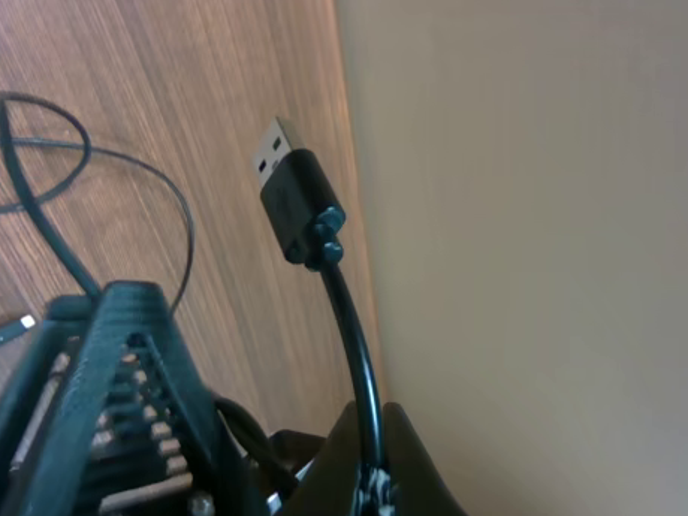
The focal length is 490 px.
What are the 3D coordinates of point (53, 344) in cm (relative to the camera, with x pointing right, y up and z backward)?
(-10.0, -3.0, -17.4)

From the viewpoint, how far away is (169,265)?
44.5 cm

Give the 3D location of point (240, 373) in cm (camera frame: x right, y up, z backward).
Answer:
(-11.2, -12.6, -54.0)

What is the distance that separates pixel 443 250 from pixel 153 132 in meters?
0.36

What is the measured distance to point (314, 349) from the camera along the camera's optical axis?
633mm

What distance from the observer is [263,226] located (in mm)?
522

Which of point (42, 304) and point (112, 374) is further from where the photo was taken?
point (42, 304)

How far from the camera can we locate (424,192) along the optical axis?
58.7 centimetres

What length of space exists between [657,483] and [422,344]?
344 millimetres

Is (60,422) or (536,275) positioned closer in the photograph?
(60,422)

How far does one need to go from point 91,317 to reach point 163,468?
0.04 metres

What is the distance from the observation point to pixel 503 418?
2.250 ft

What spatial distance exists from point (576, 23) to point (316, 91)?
269 mm

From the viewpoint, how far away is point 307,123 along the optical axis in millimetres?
538

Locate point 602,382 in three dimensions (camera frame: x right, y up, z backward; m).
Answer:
(0.307, -0.148, -0.553)

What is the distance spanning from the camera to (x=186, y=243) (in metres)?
0.45

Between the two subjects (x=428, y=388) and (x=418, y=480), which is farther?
(x=428, y=388)

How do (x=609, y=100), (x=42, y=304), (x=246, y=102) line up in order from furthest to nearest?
(x=246, y=102), (x=609, y=100), (x=42, y=304)

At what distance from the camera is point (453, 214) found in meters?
0.57

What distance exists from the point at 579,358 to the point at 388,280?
27.3cm

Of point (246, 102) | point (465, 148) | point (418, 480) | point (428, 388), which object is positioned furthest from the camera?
point (428, 388)

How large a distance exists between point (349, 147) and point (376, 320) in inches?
10.67

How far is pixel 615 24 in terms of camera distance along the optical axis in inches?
15.07
